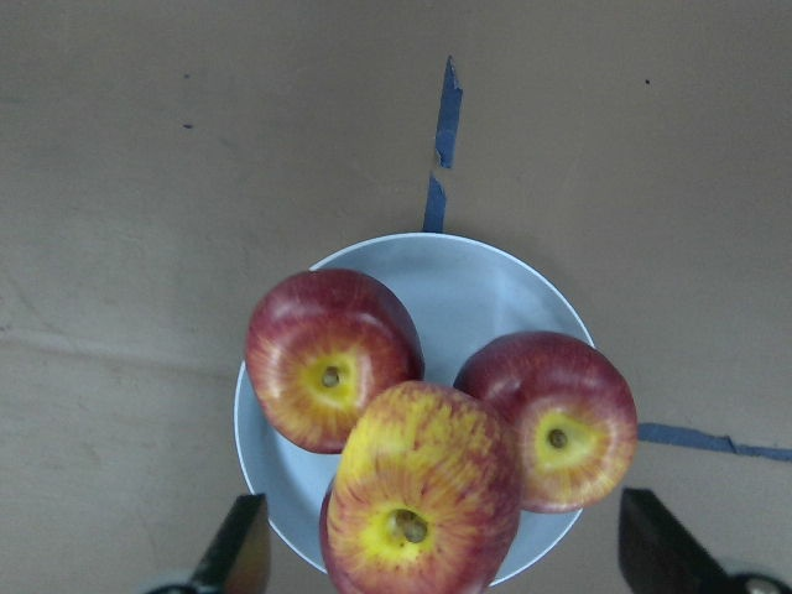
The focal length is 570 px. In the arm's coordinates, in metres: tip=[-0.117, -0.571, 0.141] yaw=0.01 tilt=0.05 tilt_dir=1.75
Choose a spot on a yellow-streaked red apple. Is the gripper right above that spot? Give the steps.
Yellow-streaked red apple: pixel (418, 519)
Going straight down, the gripper lands at: (440, 496)
Gap right in the image ≈ -0.006 m
Gap up in the image ≈ -0.010 m
Image right, in the arm's axes = (cos(yaw), sin(yaw)) = (cos(0.01), sin(0.01)) = (1.000, 0.010)
Image up, in the arm's axes = (-sin(yaw), cos(yaw)) = (-0.010, 1.000)
Move = gap right × image right + gap up × image up = -0.006 × (1.000, 0.010) + (-0.010) × (-0.010, 1.000) = (-0.006, -0.010) m
Target = tip + move = (-0.117, -0.571) + (-0.006, -0.010) = (-0.123, -0.581) m
Distance to move = √((-0.006)² + (-0.010)²) = 0.012 m
Lined up (within 0.02 m)? 0.012 < 0.02, so yes
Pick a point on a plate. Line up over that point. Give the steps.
Plate: pixel (468, 293)
Going straight down, the gripper lands at: (440, 496)
Gap right in the image ≈ 0.022 m
Gap up in the image ≈ 0.054 m
Image right, in the arm's axes = (cos(yaw), sin(yaw)) = (cos(0.01), sin(0.01)) = (1.000, 0.010)
Image up, in the arm's axes = (-sin(yaw), cos(yaw)) = (-0.010, 1.000)
Move = gap right × image right + gap up × image up = 0.022 × (1.000, 0.010) + 0.054 × (-0.010, 1.000) = (0.021, 0.054) m
Target = tip + move = (-0.117, -0.571) + (0.021, 0.054) = (-0.096, -0.517) m
Distance to move = √(0.021² + 0.054²) = 0.058 m
Lined up before the move (within 0.02 m)? 0.058 ≥ 0.02, so no
